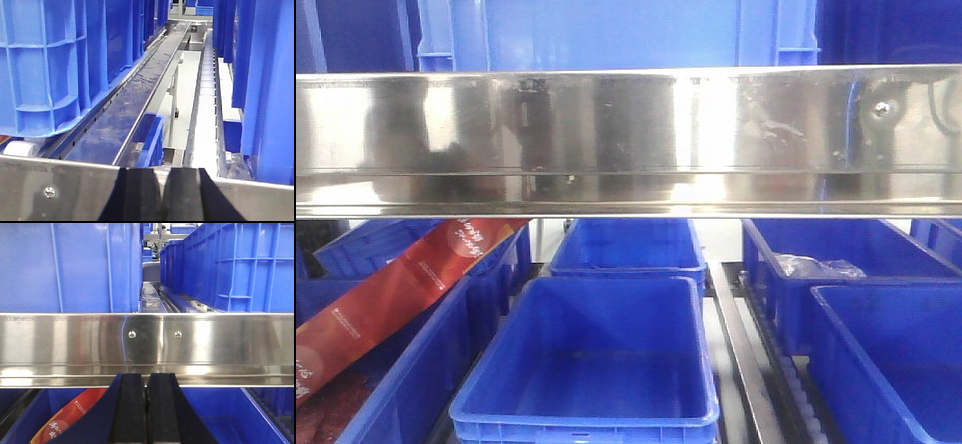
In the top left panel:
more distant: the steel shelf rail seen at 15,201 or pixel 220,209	the steel shelf rail seen at 15,201
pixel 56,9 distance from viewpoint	27.4cm
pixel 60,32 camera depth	28.8cm
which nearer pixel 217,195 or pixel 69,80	pixel 217,195
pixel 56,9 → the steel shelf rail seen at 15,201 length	15.3cm
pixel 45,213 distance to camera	25.4cm
